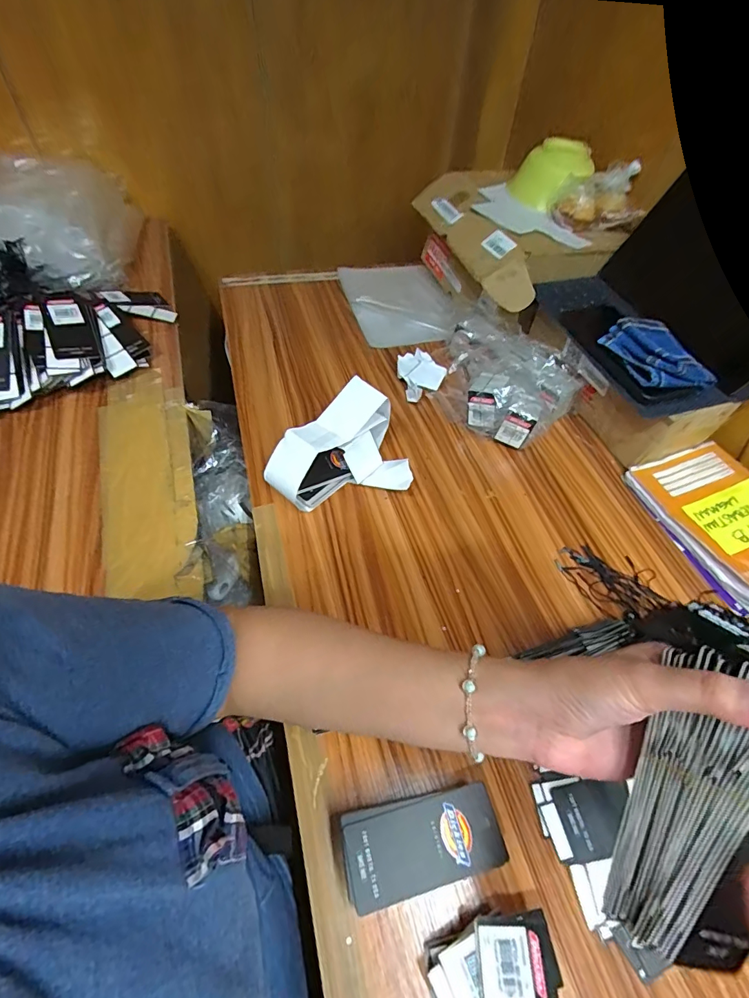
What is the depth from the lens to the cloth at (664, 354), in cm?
50.5
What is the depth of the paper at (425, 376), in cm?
62.5
